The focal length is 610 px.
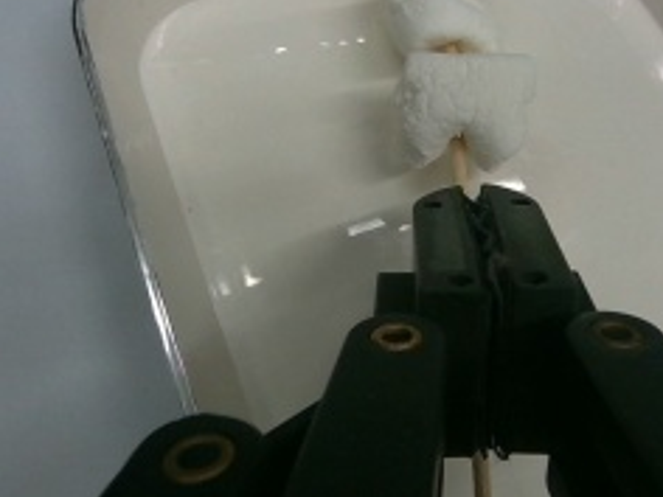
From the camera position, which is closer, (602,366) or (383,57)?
(602,366)

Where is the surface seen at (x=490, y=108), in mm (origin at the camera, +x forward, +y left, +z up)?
(98, -26, 23)

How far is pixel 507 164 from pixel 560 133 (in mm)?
18

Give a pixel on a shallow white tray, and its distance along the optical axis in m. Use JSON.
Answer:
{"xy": [119, 147], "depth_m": 0.108}

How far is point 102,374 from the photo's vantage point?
11.2 centimetres

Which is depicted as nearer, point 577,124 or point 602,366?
point 602,366

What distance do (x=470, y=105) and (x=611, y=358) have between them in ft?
0.163

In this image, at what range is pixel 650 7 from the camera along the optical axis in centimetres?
15.7

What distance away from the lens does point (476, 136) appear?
10.2 cm

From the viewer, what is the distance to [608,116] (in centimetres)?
14.3

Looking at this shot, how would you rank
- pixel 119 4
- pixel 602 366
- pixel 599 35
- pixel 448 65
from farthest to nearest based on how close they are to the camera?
pixel 599 35, pixel 119 4, pixel 448 65, pixel 602 366

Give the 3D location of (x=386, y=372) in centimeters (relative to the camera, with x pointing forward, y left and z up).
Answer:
(6.5, -0.6, -1.3)

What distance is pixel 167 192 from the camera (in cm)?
12.0

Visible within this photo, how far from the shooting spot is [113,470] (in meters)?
0.106

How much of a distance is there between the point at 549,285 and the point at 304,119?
77mm

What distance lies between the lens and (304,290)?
0.119 metres

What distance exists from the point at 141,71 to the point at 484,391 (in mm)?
100

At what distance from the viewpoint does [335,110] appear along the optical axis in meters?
0.136
